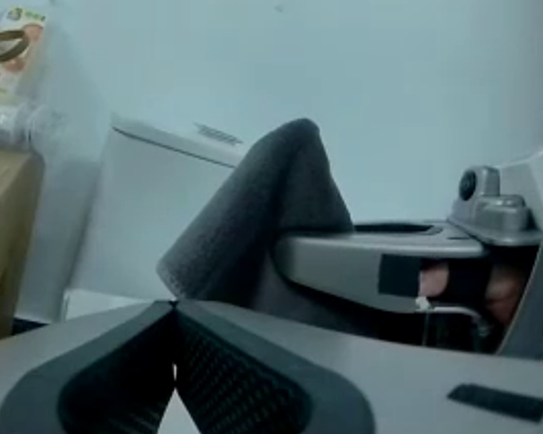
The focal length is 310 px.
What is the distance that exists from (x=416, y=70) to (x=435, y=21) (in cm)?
19.2

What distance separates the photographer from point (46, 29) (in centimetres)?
33.9

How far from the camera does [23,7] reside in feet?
1.01

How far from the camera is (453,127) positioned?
3.639ft

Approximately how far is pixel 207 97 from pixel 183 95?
5.6 cm

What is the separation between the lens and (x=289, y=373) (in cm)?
7.5

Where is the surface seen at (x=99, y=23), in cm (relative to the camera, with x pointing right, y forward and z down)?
(-31.5, 45.4, -37.3)

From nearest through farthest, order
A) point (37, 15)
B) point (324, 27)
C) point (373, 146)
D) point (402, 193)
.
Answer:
1. point (37, 15)
2. point (324, 27)
3. point (373, 146)
4. point (402, 193)

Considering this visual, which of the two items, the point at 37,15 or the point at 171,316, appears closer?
the point at 171,316

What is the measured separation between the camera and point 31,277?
589 millimetres

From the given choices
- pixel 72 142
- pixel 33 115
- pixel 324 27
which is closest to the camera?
pixel 33 115

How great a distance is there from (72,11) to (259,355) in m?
0.65

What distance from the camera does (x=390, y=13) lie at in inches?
30.89

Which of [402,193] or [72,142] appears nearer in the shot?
[72,142]

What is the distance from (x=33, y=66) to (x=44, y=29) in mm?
66

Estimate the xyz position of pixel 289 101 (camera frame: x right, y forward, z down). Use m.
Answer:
(0.053, 0.731, -0.277)

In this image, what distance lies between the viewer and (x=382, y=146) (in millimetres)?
943

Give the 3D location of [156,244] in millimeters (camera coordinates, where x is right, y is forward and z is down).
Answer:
(-185, 489, 50)

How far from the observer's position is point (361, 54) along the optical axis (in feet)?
2.57

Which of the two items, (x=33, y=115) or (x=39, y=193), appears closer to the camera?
(x=33, y=115)

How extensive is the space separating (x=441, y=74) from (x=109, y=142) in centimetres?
107.2

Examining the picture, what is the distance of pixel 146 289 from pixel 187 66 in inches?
17.94

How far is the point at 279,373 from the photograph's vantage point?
0.07 meters
